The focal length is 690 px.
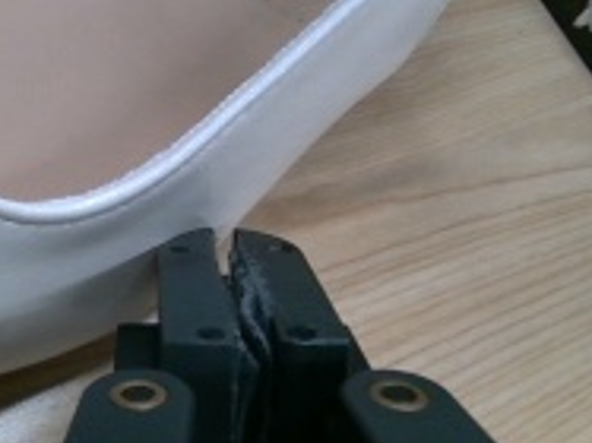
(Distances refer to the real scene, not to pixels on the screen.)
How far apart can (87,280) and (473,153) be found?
0.118 meters

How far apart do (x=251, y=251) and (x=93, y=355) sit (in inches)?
1.07

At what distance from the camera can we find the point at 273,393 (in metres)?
0.077

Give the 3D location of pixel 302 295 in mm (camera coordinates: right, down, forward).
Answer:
(0, 9, 85)

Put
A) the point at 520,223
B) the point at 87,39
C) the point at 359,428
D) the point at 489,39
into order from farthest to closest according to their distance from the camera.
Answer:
the point at 489,39 > the point at 520,223 > the point at 87,39 > the point at 359,428

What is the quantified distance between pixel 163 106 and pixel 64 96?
1.9 centimetres

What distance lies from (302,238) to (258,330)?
0.188ft

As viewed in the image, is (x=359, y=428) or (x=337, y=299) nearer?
(x=359, y=428)

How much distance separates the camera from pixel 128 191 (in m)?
0.082

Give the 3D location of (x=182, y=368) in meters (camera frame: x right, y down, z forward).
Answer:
(-0.012, 0.016, 0.073)

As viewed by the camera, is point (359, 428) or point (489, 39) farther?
point (489, 39)

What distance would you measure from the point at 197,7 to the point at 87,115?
4.4 centimetres

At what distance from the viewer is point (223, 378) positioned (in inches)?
2.89

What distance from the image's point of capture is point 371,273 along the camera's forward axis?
0.144m

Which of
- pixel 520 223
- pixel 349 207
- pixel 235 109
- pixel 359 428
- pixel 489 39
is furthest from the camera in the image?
pixel 489 39

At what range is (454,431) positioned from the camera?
6.7 cm

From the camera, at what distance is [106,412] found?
0.208ft

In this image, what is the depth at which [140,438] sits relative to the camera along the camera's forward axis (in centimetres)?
6.1

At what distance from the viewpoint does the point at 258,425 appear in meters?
0.079

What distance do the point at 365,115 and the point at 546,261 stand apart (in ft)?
0.177

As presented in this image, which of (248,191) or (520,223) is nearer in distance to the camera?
(248,191)

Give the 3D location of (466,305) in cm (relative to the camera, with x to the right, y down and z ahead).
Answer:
(3.5, 1.8, 15.4)

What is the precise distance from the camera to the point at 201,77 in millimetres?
136
